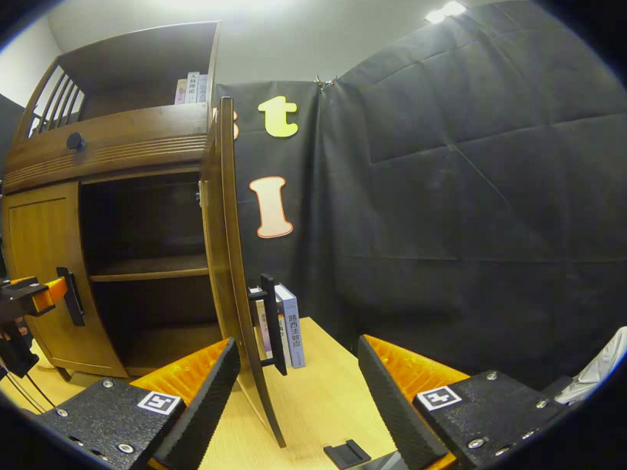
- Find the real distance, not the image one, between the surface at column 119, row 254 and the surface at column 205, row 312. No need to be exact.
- 375 millimeters
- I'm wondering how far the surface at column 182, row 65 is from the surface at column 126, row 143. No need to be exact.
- 502 millimeters
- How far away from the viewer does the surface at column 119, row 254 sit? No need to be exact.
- 636 millimeters
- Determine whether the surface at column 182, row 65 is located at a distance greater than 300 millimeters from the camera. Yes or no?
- Yes
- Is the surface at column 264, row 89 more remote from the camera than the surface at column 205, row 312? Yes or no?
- Yes
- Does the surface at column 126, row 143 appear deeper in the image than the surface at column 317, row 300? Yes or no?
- No
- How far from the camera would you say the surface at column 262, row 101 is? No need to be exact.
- 1145 millimeters
